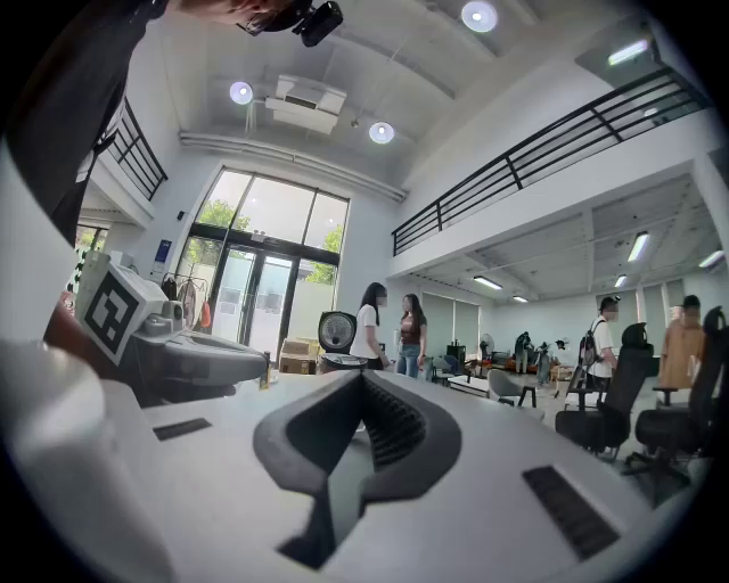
Prompt: Camera-to-point at <402, 278> range (metres)?
Response: 4.39

Prompt: What's the z-distance of the point at <482, 165> from the camera (metres)?
Response: 2.16

Prompt: what is distance of the point at <408, 147> to the camera
Report lengths in metres.
Response: 3.73

